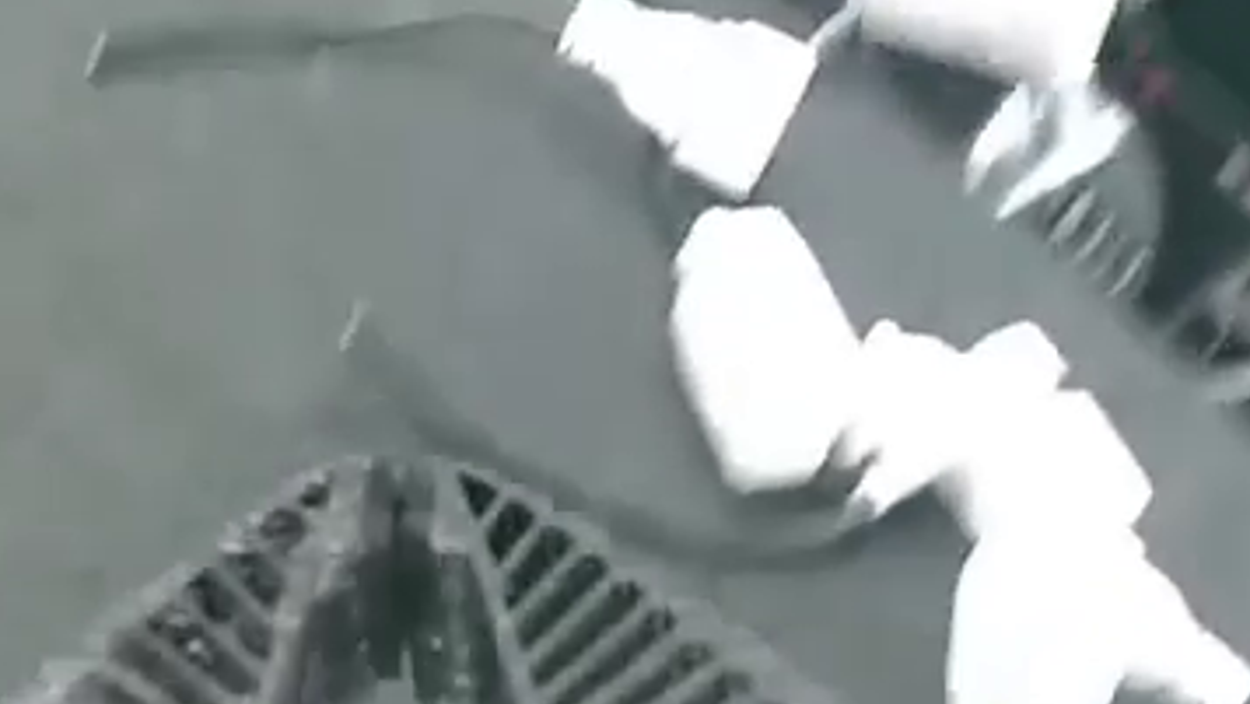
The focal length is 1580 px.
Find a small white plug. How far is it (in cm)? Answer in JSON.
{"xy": [712, 85], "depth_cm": 38.7}
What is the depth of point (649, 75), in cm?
39.2
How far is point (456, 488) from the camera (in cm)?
12.6
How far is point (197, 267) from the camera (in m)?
0.288
